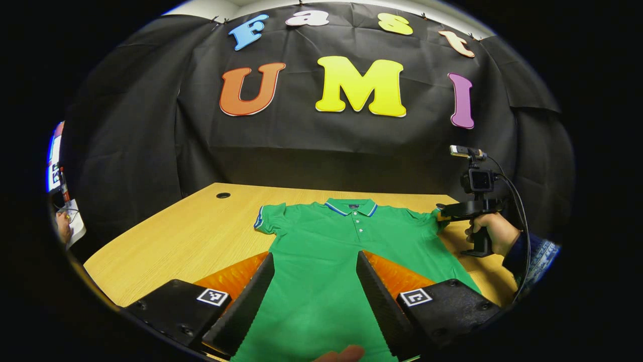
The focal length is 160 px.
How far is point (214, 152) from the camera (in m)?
0.605
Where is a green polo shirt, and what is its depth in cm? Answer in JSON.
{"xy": [313, 227], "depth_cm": 38.2}
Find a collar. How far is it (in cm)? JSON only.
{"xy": [338, 205], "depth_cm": 49.3}
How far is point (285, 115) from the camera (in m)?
0.534
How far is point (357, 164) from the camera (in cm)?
58.4
